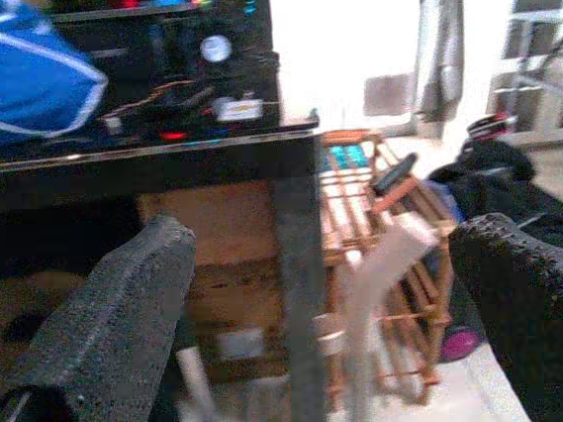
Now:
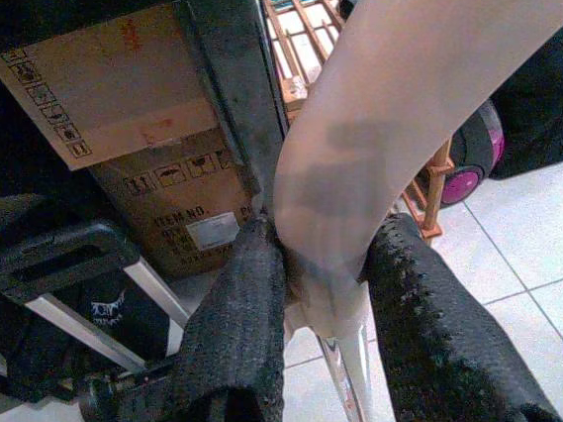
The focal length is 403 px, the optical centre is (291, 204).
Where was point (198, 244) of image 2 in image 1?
[223, 353]
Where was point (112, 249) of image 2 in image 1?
[179, 331]
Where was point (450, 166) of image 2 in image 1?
[448, 321]
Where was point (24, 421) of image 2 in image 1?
out of view
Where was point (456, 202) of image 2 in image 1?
[457, 359]
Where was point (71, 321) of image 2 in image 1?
hidden
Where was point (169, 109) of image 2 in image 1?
[240, 239]
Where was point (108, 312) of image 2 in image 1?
hidden
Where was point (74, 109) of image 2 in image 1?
hidden
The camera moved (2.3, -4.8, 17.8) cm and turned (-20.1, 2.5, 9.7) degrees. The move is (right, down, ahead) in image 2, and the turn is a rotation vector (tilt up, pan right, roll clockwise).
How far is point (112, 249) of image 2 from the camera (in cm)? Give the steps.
Match in image 1: (179, 331)
Lens distortion: small
Without the rotation = (179, 331) rotated by (20.1, -2.5, -9.7) degrees = (177, 204)
Shift in x = 177 - 112 = 65 px
Pixels from centre = 177 - 291 = -114 px
Depth = (focal length * move right - pixels from centre * move ahead) / shift = (403 * 2.3 - (-114) * 17.8) / 65 = (926.9 - (-2029.2)) / 65 = 2956.1 / 65 = 45.5 cm
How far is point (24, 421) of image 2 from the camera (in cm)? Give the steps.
Match in image 1: out of view, so can't triangulate
Depth ≈ 78.1 cm
